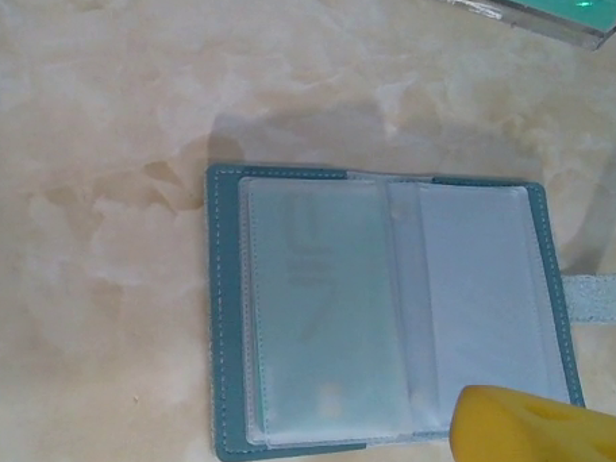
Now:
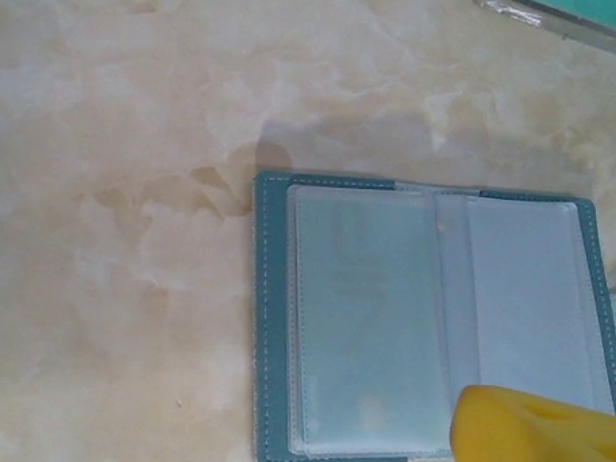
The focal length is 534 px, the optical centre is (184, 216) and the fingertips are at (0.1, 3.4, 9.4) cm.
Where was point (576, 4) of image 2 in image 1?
out of view
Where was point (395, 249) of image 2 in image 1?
[348, 237]
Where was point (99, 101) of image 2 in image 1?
[47, 100]
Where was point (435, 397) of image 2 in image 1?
[393, 383]
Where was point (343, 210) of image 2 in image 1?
[296, 200]
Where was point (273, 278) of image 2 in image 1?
[227, 271]
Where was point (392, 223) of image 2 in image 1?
[345, 212]
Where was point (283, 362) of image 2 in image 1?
[238, 354]
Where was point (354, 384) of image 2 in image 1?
[311, 373]
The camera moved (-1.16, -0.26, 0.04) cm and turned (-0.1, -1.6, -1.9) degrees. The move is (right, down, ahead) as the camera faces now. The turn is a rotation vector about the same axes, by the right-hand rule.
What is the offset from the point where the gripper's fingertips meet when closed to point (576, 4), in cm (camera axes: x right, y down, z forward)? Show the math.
Same point in image 1: out of view, so can't triangulate
Estimated depth: about 24.3 cm
Right of the camera: about 18.1 cm
Down from the camera: about -9.8 cm
Offset = (right, down, depth) - fingertips = (18.1, -9.8, 24.3) - (0.1, 3.4, 9.4) = (18.0, -13.2, 14.9) cm
Would the fingertips close on that exact spot? no
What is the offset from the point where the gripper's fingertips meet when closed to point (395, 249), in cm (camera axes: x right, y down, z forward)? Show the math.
Same point in image 1: (348, 237)
Lens distortion: small
With the camera's turn undone = (348, 237) rotated by (0.1, 1.6, 1.9) degrees = (364, 242)
Shift in x = 364 - 395 = -31 px
Pixels from centre = 364 - 184 = 180 px
Depth = (focal length * move right - pixels from centre * move ahead) / shift = (534 * (-1.16) - 180 * 0.04) / (-31) = (-619.44 - 7.2) / (-31) = -626.64 / (-31) = 20.2 cm
Right of the camera = (x - centre x) * depth / focal length = (395 - 184) * 20.2 / 534 = 8.0 cm
Down from the camera = (y - centre y) * depth / focal length = (249 - 216) * 20.2 / 534 = 1.2 cm
Offset = (right, down, depth) - fingertips = (8.0, 1.2, 20.2) - (0.1, 3.4, 9.4) = (7.9, -2.2, 10.8) cm
Would the fingertips close on that exact spot? no
